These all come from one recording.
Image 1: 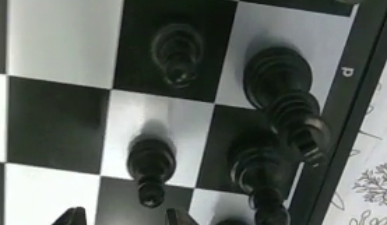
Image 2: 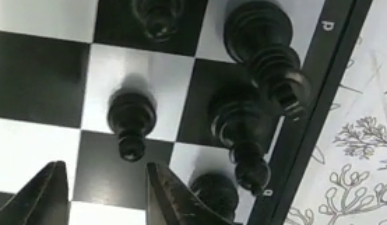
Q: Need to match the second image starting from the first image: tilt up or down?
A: Down
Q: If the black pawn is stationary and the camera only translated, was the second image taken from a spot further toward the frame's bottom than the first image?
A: Yes
